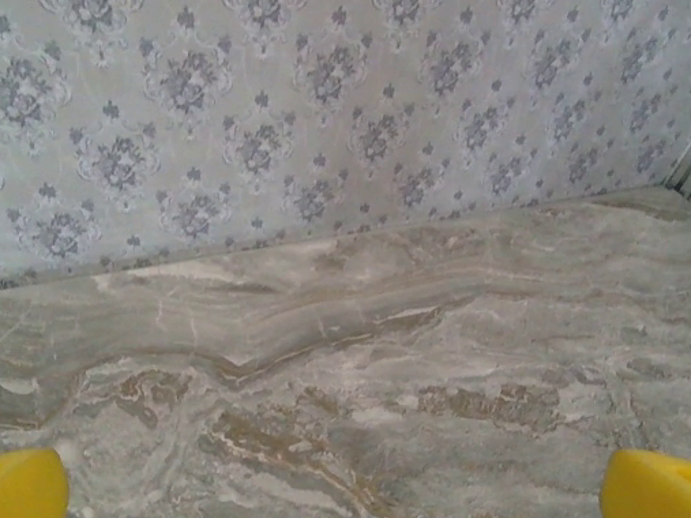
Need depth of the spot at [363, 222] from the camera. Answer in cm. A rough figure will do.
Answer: Estimated at 58 centimeters.
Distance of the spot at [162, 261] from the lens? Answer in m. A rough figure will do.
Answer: The camera is 0.51 meters from the spot at [162, 261].
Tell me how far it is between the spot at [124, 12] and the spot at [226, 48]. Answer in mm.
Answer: About 74 millimeters apart.
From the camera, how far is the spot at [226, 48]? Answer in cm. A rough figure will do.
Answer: 40 centimeters or so.
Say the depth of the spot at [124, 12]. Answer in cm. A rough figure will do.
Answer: Around 36 centimeters.
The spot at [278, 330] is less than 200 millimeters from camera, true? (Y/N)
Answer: N
